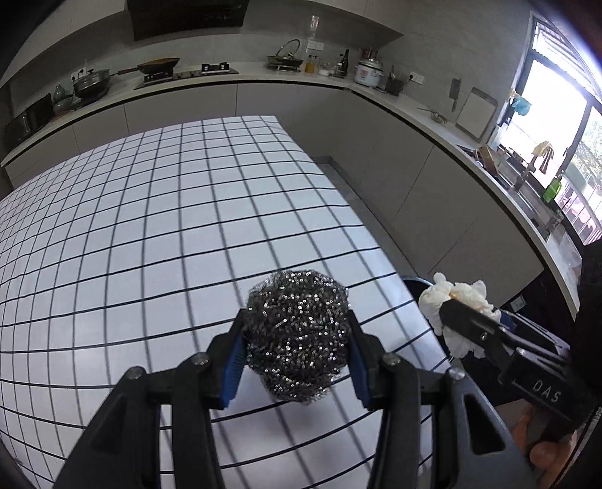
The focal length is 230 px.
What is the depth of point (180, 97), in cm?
107.7
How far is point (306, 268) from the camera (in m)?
0.232
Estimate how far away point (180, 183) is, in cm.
28.7
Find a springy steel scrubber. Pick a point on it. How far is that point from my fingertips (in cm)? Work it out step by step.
Where the fingertips would meet: pixel (293, 316), depth ≈ 13.1 cm
Springy steel scrubber: pixel (297, 335), depth ≈ 8.4 cm
Ahead = object depth − fingertip depth = 8.4 − 13.1 = -4.7 cm
Right of the fingertips ≈ 0.2 cm
Down from the fingertips ≈ -0.5 cm
Distance = √(ahead² + right² + down²) = √((-4.7)² + 0.2² + (-0.5)²) = 4.7 cm
